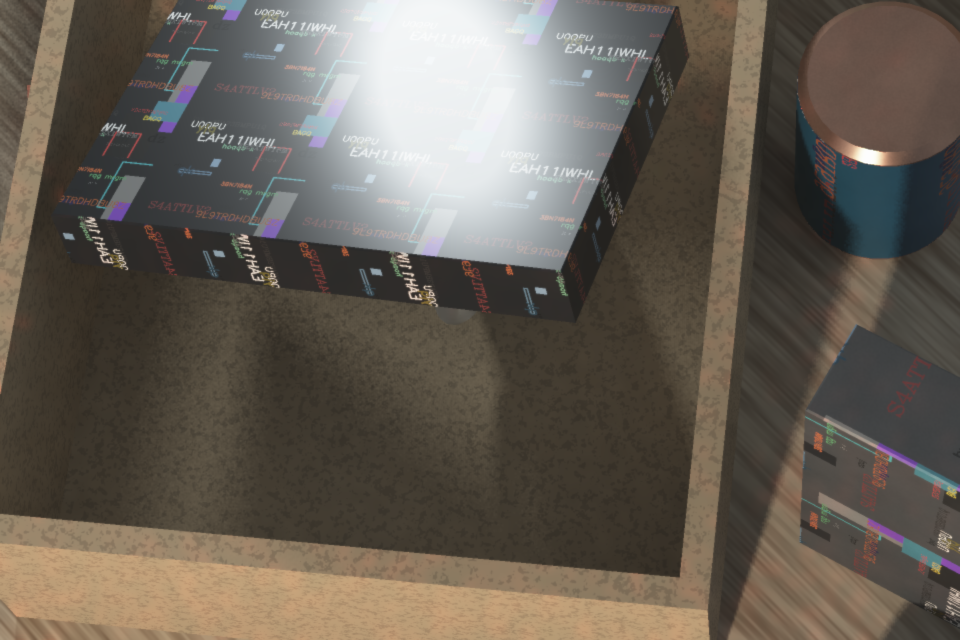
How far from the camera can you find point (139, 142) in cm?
118.6

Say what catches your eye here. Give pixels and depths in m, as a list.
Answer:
- can (879, 130): 1.174 m

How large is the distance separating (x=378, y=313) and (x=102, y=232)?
161mm

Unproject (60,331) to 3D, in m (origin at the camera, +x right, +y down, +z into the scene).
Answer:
(-0.179, 0.005, 1.238)

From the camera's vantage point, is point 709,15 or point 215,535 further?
point 709,15

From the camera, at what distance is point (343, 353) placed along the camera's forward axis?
4.186 feet

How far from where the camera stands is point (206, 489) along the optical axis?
49.57 inches

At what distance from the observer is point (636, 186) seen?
1.291 m

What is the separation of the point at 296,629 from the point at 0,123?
0.953 feet

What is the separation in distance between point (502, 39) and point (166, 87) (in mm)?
143

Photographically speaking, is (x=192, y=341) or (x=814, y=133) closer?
(x=814, y=133)

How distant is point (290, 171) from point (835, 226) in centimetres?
24.8

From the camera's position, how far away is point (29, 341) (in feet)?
3.912

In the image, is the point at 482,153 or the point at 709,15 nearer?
the point at 482,153

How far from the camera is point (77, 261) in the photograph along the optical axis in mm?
1185

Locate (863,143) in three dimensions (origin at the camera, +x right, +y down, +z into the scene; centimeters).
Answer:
(15.5, -7.1, 117.3)

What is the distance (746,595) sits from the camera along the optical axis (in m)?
1.224

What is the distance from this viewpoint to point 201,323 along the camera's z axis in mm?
1287
